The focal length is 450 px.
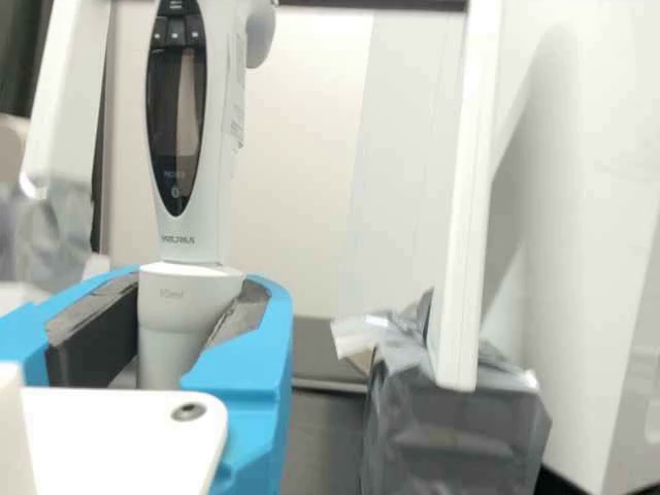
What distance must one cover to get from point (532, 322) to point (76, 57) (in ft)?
1.182

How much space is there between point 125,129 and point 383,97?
811 millimetres

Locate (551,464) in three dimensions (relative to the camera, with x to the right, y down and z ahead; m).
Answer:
(0.143, 0.143, 0.299)

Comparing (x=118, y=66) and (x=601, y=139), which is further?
(x=118, y=66)

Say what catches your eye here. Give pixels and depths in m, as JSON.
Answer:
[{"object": "pipette", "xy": [191, 309], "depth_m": 0.117}]

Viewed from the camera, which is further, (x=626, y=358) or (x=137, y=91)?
(x=137, y=91)

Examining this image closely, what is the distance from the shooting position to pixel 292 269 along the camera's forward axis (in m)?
1.071

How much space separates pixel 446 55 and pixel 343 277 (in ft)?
0.912

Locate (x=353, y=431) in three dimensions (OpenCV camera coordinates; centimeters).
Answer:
(1.7, 16.3, 39.9)

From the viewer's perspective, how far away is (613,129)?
0.274 meters

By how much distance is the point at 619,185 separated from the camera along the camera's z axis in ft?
0.885

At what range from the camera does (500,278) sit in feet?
1.129

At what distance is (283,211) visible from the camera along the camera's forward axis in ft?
3.509

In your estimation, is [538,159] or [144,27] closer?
[538,159]

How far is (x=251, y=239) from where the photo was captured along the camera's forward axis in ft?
3.555

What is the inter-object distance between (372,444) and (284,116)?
89.9 centimetres

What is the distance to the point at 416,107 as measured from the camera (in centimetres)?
44.3

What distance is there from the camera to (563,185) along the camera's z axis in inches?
11.86
